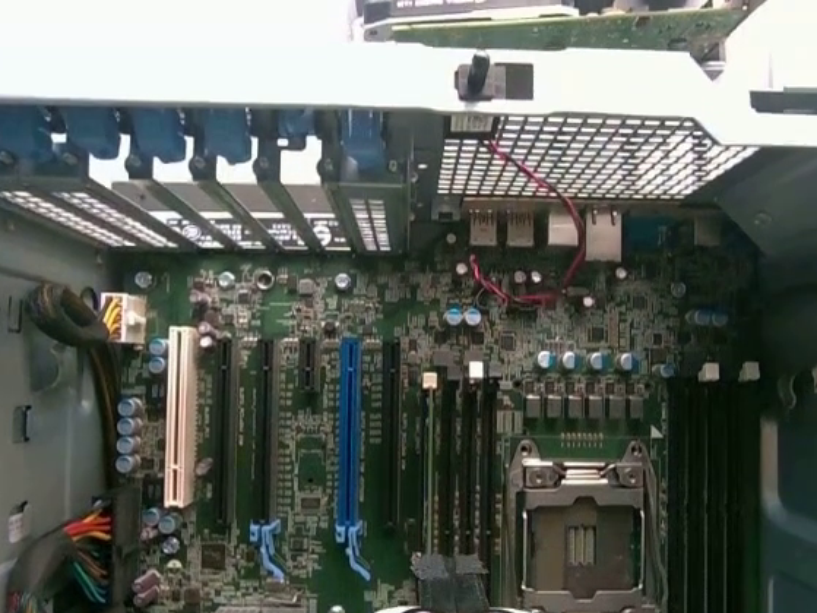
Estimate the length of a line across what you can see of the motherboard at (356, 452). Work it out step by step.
Actual size ≈ 27.5 cm
Edges: (119, 470), (670, 429)
Size in the image = sqrt((670 - 119)^2 + (470 - 429)^2) = 553 px
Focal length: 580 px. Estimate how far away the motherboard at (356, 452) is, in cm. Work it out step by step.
Depth = focal length * actual size / size in the image = 580 * 27.5 / 553 = 28.8 cm
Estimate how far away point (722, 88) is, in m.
0.156
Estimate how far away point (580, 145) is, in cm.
20.0
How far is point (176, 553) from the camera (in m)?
0.286
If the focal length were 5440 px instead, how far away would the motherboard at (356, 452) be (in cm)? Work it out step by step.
Depth = focal length * actual size / size in the image = 5440 * 27.5 / 553 = 270.5 cm
